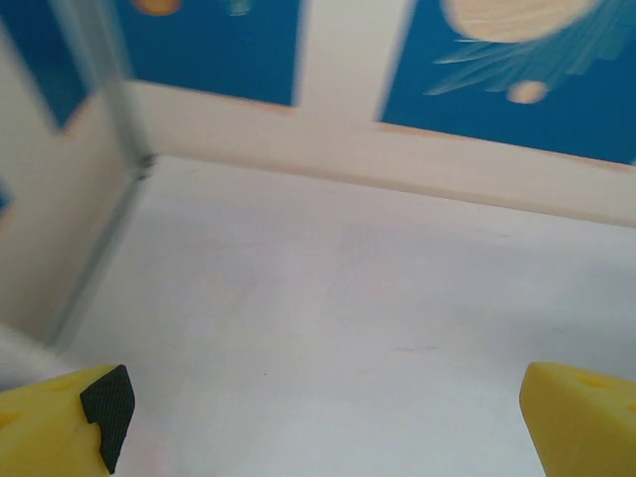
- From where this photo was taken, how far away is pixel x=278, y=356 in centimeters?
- 49cm
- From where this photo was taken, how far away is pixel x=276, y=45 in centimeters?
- 51cm
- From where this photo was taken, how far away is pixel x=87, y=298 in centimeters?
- 51cm
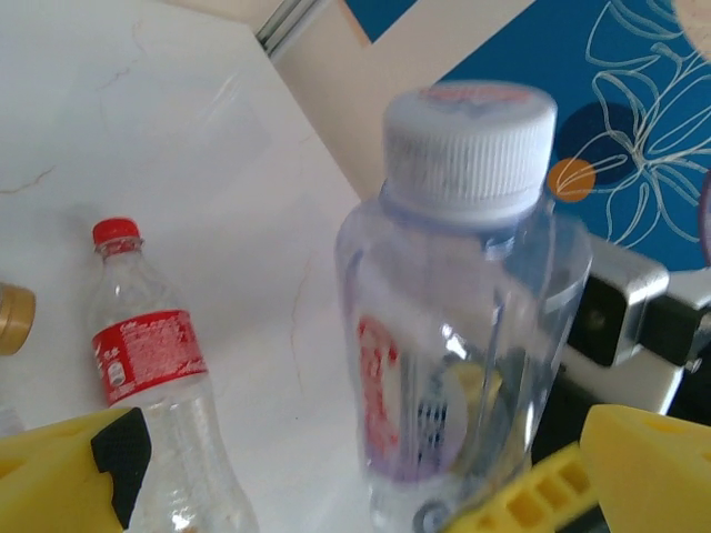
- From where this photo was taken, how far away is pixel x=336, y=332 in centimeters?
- 49cm
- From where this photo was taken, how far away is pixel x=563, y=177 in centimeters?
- 61cm
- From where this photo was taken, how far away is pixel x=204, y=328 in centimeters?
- 37cm
